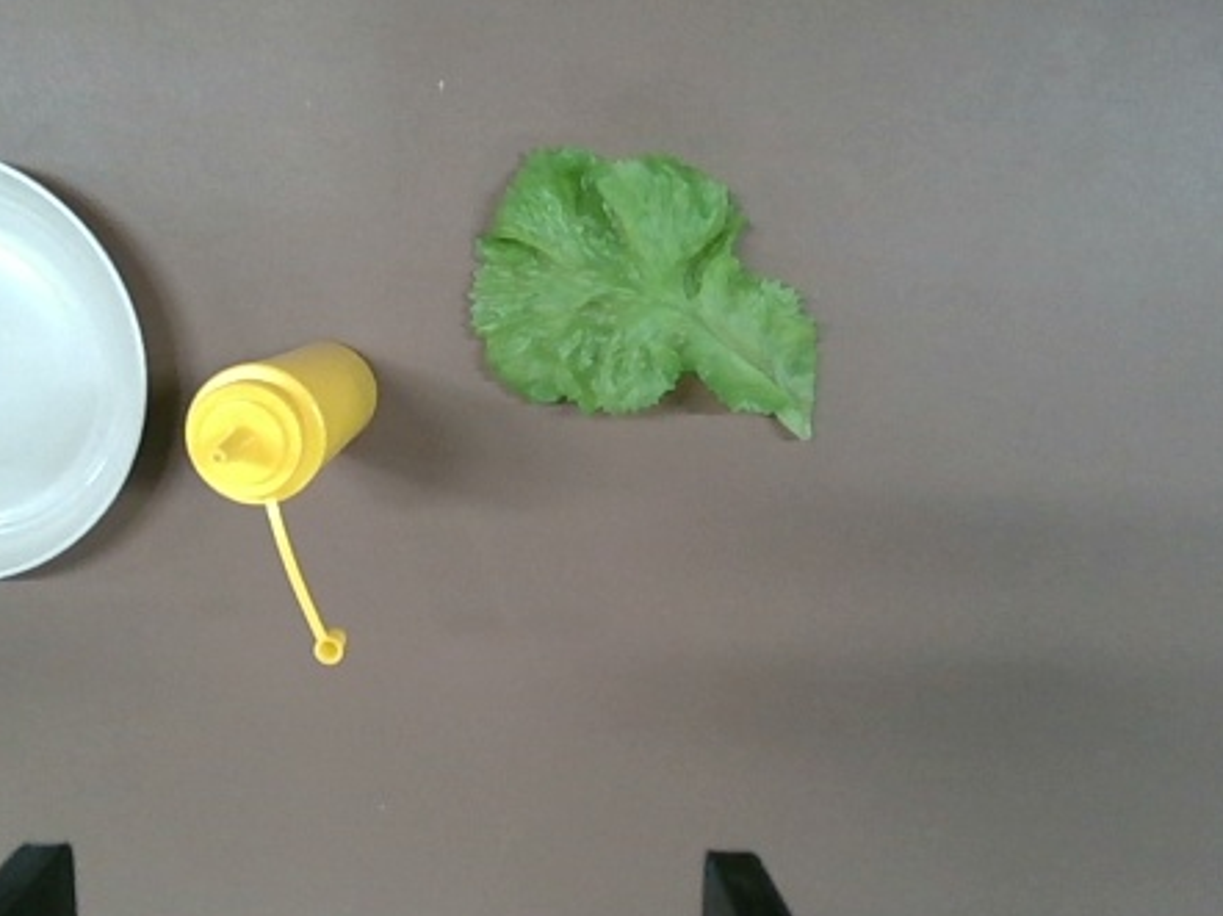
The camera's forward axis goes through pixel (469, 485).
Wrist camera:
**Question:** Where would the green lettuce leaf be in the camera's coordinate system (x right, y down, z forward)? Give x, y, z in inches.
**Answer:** (2.5, -3.4, 18.4)

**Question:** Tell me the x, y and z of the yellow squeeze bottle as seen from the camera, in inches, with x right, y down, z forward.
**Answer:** (-2.5, -0.8, 13.6)

